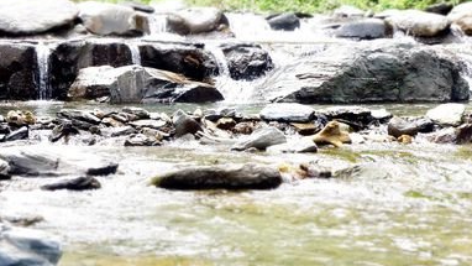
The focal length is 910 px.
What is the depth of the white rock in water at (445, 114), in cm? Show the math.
Edge pixels: (425, 114), (463, 114)
Real span ≈ 32.5 cm
Span in pixels = 463 - 425 = 38 px
Depth = focal length × real span / span in pixels = 910 × 32.5 / 38 = 778.3 cm
